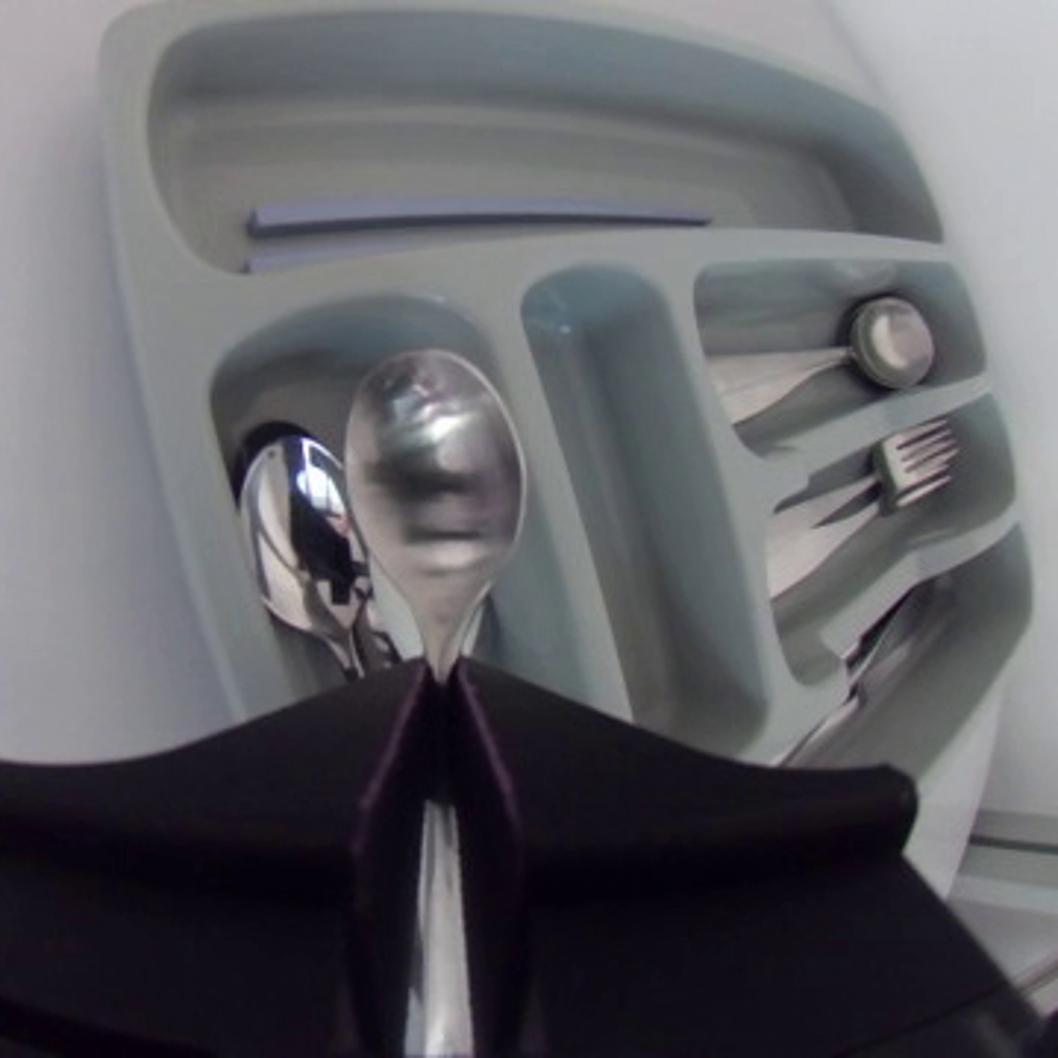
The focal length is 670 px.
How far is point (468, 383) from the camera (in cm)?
9.9
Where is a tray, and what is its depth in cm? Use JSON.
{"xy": [277, 101], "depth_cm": 15.6}
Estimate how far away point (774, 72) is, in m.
0.201
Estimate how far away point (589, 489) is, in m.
0.173
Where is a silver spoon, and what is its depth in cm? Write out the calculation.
Location: (295, 515)
Endpoints: (275, 440), (332, 653)
Apparent span = √((332 - 275)² + (653 - 440)²) = 220 px
Physical span ≈ 4.3 cm
Depth = focal length × physical span / apparent span = 670 × 4.3 / 220 = 13.1 cm
